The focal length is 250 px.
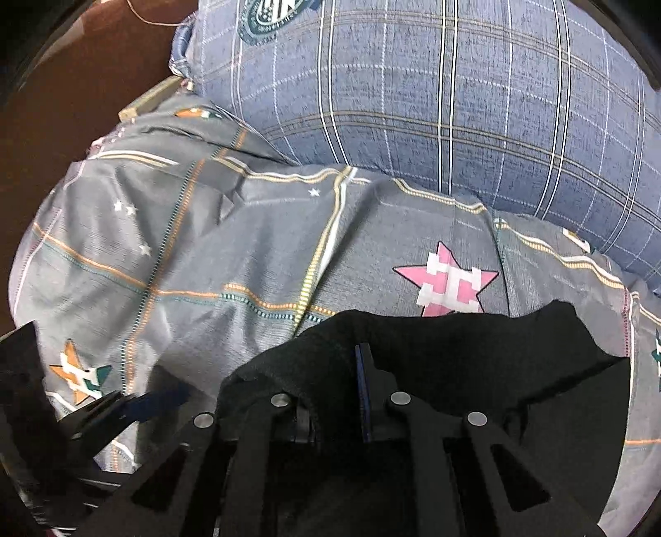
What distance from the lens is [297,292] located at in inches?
8.68

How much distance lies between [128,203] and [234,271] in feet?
0.61

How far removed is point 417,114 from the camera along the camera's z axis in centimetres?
25.2

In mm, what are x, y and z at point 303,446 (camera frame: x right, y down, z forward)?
(-10, 52, 67)

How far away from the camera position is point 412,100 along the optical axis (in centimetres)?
24.2

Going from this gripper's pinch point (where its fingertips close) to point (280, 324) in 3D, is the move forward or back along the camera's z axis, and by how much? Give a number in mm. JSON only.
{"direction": "forward", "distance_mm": 78}

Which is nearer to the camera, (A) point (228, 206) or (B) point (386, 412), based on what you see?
(B) point (386, 412)

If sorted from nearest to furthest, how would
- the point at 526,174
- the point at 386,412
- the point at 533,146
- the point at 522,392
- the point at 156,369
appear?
the point at 386,412, the point at 522,392, the point at 156,369, the point at 533,146, the point at 526,174

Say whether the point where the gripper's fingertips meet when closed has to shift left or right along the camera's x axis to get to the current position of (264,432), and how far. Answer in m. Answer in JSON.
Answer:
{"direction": "left", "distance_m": 0.022}

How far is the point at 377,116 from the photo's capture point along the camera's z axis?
0.891 feet

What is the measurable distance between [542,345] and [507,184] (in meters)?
0.23

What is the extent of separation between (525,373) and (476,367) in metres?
0.04

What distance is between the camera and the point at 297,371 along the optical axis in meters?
0.10

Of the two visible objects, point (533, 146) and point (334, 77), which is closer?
point (533, 146)

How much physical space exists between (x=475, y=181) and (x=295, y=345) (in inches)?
12.38

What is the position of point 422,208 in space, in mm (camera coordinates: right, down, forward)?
(103, -88, 280)

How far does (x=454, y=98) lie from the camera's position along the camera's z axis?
220mm

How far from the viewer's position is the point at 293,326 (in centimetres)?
20.4

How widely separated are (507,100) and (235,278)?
0.37 m

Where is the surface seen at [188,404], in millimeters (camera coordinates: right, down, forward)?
(-117, 97, 160)

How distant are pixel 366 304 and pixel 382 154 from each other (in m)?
0.22

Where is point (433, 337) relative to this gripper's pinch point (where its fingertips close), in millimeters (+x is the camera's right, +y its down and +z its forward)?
(63, 0, 27)

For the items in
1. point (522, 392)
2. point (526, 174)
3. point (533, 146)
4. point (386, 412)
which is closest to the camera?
point (386, 412)

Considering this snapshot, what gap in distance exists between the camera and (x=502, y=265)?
8.86 inches

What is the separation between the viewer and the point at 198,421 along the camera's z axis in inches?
2.55

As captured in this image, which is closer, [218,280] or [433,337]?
[433,337]

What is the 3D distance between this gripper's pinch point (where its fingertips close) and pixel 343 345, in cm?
0.8
